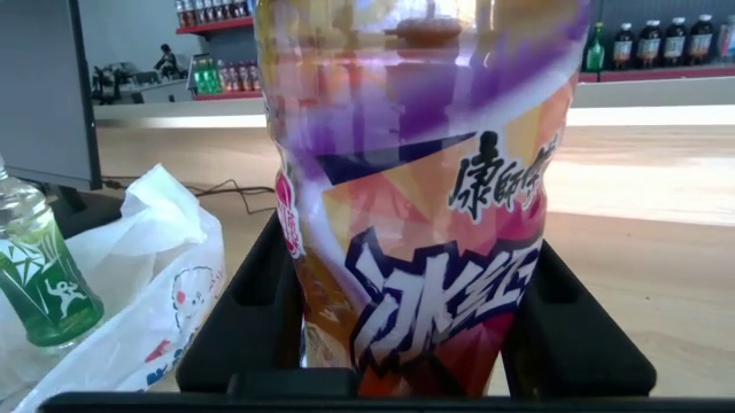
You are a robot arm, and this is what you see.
Along the viewing direction, how far away is the point at (417,156)?
roughly 6.2 cm
Find the depth of the point at (598,65).
roughly 167.1 cm
Compute the depth of the point at (71,309) in camera coordinates.
roughly 39.0 cm
